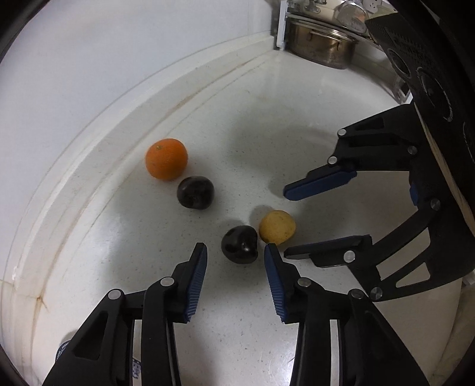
(1) Edge to edge, how wide is the dark plum?
Solution: 2.5 cm
(2) What distance is the dark plum from the camera at?
(A) 20.2 cm
(B) 12.1 cm
Solution: B
